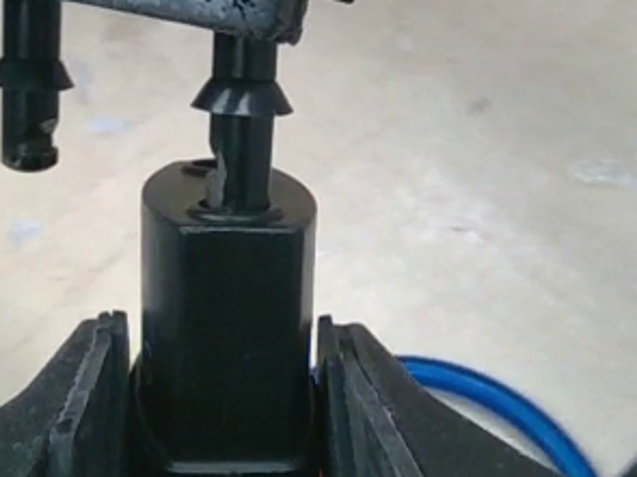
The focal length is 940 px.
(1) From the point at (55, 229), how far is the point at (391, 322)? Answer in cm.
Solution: About 18.0 cm.
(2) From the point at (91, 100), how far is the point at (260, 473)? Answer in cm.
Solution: About 40.4 cm.
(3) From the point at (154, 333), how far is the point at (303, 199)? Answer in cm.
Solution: About 2.7 cm.
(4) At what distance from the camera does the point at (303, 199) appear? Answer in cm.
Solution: About 12.8 cm.
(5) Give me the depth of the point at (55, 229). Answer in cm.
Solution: About 46.7 cm.
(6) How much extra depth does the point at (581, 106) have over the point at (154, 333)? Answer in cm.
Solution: About 30.0 cm.
